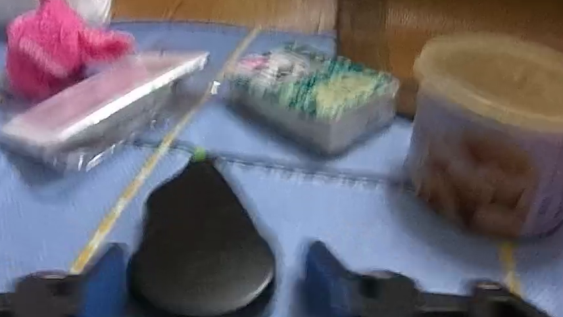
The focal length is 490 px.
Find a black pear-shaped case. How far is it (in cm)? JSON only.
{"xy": [203, 260], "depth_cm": 15.5}
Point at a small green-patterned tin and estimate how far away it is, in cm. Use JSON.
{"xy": [312, 96], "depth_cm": 23.2}
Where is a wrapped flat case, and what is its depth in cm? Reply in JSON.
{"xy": [101, 109], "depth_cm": 23.4}
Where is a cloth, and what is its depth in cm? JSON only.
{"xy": [52, 50], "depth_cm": 27.2}
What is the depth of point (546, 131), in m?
0.145
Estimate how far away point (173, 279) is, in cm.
15.0
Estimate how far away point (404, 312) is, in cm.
8.0
